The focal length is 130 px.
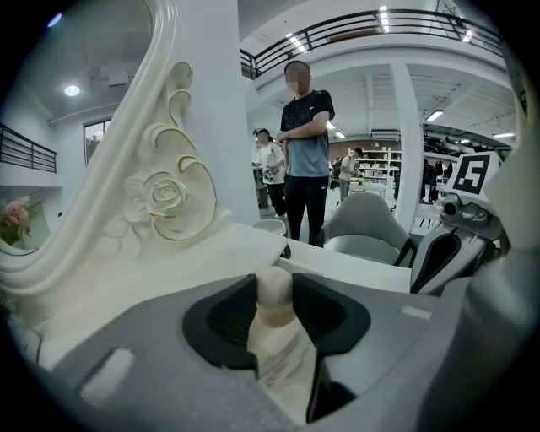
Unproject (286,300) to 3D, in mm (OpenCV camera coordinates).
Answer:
(12, 72, 92)

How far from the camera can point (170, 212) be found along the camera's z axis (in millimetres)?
154

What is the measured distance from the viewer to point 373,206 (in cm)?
64.6

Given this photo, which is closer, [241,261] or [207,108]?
[241,261]

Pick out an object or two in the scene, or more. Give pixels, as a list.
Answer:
- cream tube (282, 367)

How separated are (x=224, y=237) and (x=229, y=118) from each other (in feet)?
0.901

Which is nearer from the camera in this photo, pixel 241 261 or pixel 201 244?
pixel 241 261

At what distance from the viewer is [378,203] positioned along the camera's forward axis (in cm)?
63.3

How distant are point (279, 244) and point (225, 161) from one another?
0.710 ft

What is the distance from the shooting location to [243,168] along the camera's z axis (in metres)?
0.314

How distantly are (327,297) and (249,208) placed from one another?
0.998 ft

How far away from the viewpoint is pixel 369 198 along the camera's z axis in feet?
2.183

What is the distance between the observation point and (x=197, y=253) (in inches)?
7.09

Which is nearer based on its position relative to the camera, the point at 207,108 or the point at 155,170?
the point at 155,170

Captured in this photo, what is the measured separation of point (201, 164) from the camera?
18.7cm

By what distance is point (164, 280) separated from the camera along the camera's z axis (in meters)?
0.126

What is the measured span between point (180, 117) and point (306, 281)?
0.902 ft

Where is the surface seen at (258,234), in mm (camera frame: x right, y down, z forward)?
(-23, 38, 224)
